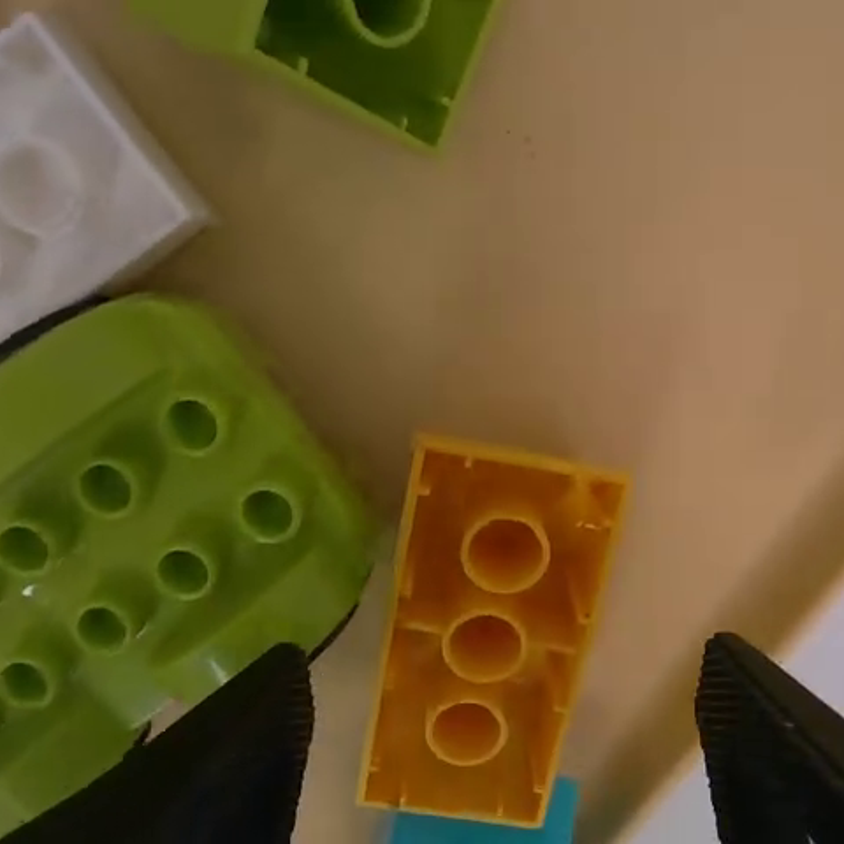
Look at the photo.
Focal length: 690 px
1. In the direction the fingers point, how far is the blue block located at 561,816 ahead of the jaws? Use cm. Number only.
1.1
2. how far do the fingers have to go forward to get to the white block located at 41,194
Use cm. Number only.
2.9
3. How far is it, along the gripper's heading, from the fingertips to the orange block located at 484,642? Use cm. Number only.
1.4
